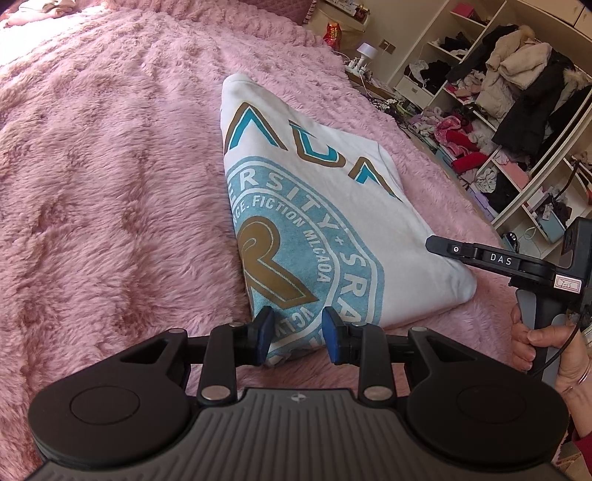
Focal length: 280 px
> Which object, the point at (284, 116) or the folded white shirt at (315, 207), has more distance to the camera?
The point at (284, 116).
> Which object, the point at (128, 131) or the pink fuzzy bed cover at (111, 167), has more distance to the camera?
The point at (128, 131).
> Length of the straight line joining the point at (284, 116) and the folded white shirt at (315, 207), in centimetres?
Approximately 16.4 centimetres.
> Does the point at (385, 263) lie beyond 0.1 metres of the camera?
Yes
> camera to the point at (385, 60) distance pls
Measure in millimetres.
Its depth is about 2044 millimetres.
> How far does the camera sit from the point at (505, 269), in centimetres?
Close to 19.3 centimetres.
